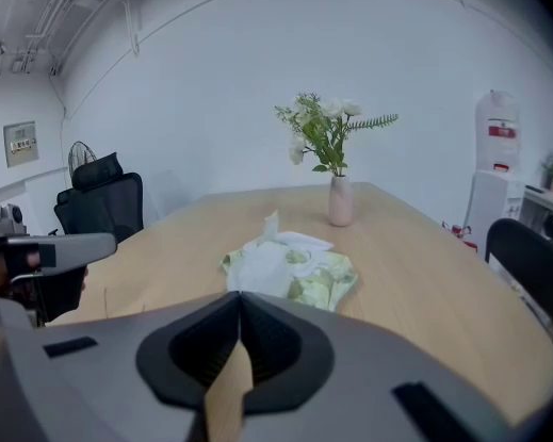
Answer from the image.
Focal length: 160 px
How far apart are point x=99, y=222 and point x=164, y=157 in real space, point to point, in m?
0.629 m
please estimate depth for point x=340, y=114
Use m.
0.238 m
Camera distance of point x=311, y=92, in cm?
70.4 cm
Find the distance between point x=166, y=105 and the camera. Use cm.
78.0 cm
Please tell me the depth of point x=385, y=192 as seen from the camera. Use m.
0.635 m
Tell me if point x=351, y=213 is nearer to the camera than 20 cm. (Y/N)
N
